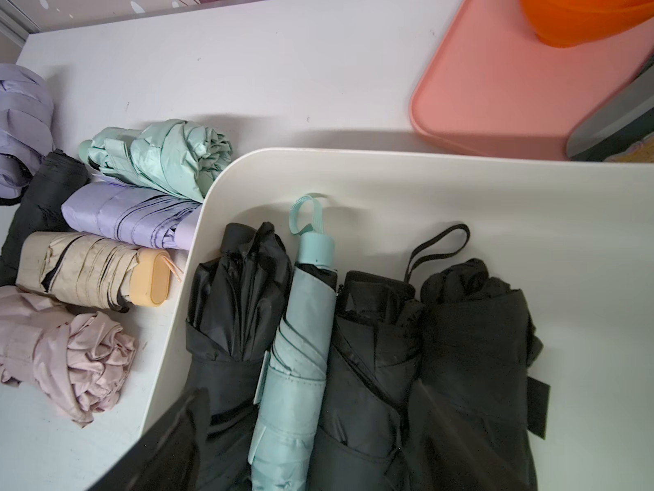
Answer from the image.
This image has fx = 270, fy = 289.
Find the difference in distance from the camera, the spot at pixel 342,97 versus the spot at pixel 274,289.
11.3 centimeters.
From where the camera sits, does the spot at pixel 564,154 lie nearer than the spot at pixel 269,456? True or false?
False.
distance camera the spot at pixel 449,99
26.8 centimeters.
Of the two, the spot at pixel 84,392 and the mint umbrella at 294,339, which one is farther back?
The spot at pixel 84,392.
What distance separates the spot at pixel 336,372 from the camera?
17.8 centimeters.
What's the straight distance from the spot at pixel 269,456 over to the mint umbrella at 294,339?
6.1 centimeters.
